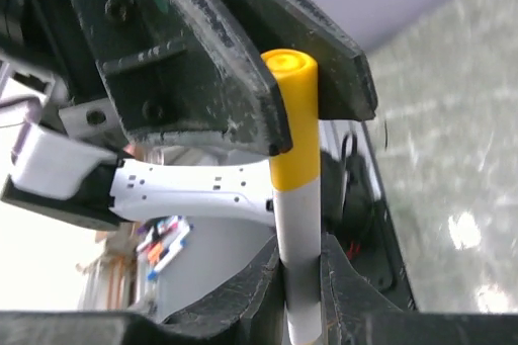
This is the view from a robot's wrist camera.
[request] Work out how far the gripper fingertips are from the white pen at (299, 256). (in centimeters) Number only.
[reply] 3.0
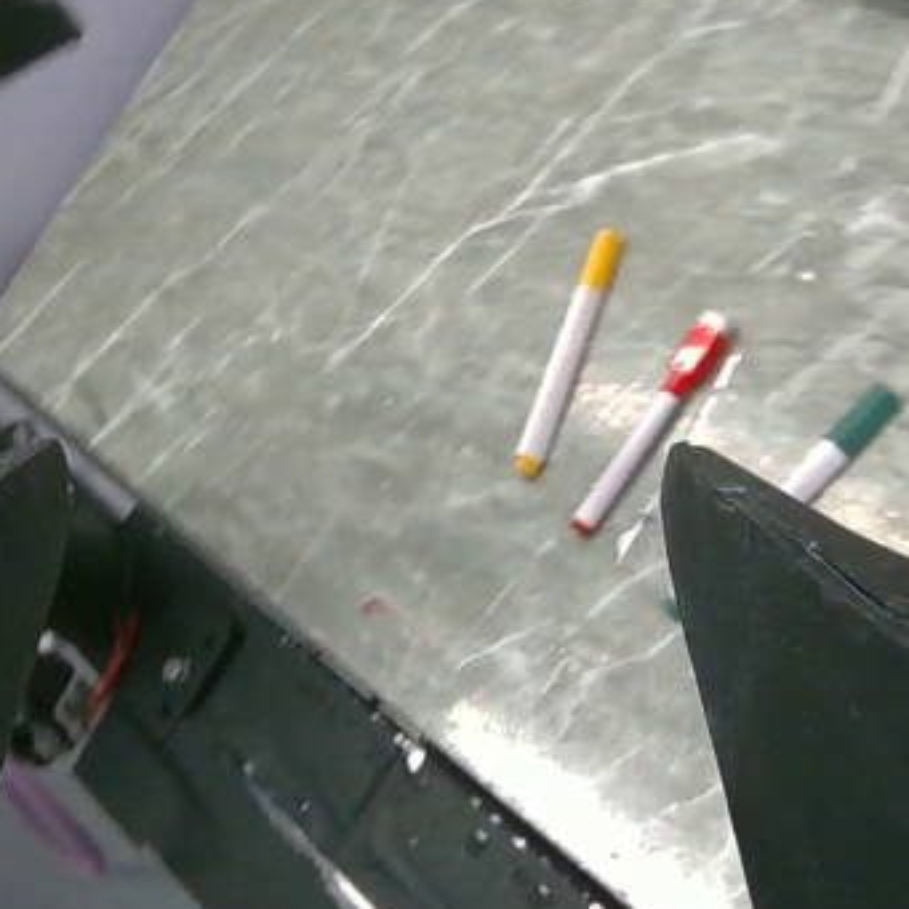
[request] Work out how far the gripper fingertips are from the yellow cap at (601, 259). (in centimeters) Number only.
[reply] 36.9
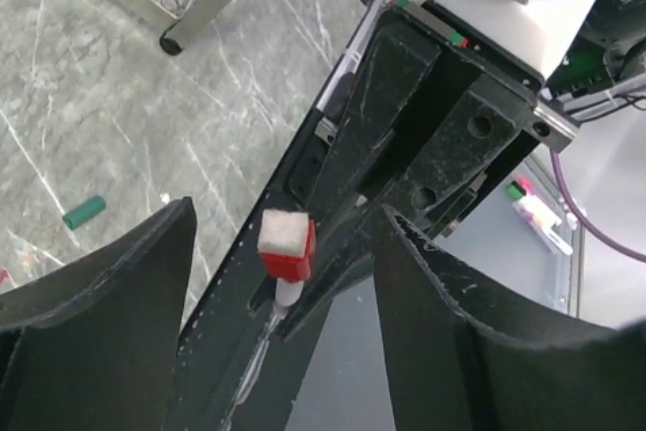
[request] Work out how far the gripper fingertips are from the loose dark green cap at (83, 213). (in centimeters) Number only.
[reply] 28.8
